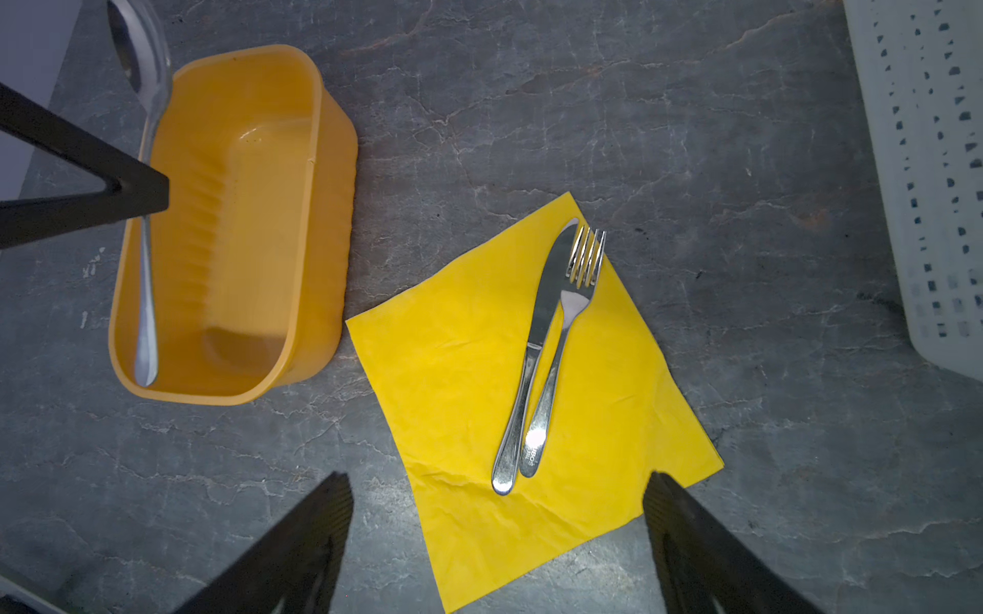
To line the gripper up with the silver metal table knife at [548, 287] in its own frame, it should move 4.1 cm to the right and 2.1 cm down.
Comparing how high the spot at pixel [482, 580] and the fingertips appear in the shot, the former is lower.
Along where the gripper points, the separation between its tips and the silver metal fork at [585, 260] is 17.1 cm.
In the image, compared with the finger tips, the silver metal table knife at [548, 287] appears higher.
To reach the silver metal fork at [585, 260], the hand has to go right.
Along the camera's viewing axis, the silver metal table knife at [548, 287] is 25.2 cm out.
